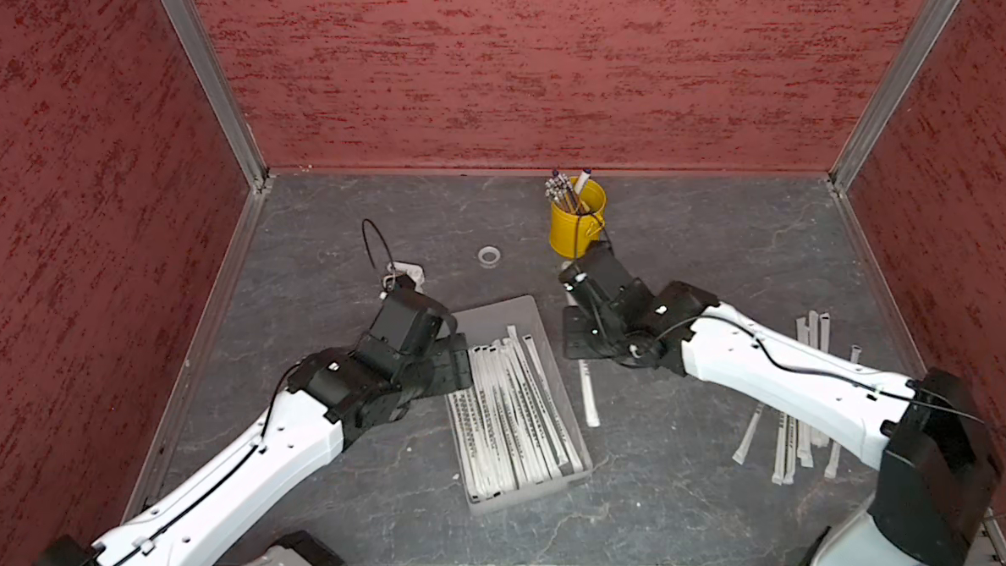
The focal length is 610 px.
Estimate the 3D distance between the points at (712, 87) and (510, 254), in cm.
47.6
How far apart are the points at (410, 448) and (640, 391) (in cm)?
35.5
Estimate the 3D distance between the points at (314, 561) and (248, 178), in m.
0.824
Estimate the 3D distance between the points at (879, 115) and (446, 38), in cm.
80.6
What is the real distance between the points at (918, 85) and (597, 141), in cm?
55.8
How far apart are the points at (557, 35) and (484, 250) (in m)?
0.393
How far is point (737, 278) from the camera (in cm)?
108.7
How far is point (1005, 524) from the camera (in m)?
0.857
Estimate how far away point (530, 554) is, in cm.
79.9
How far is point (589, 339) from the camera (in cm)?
73.7
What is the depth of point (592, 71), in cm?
107.8
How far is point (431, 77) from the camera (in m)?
1.089
